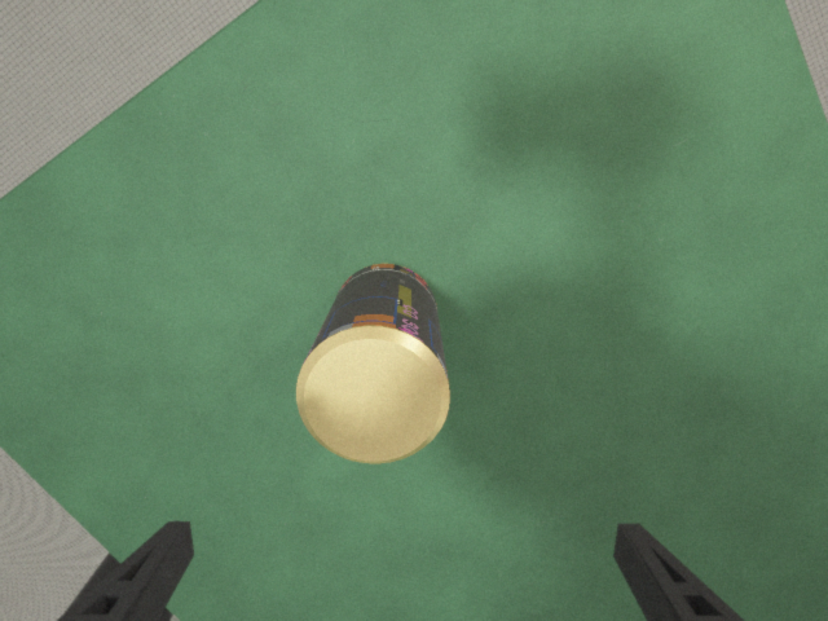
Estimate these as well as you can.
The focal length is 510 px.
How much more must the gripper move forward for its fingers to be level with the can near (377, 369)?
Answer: Around 9.7 cm to go.
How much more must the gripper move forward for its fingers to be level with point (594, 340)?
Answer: Around 22.0 cm to go.
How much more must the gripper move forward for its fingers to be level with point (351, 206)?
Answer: Around 21.7 cm to go.
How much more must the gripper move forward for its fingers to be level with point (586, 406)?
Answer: Around 22.2 cm to go.
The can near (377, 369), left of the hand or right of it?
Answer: Easy: left.
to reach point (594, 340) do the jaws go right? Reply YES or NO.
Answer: YES.
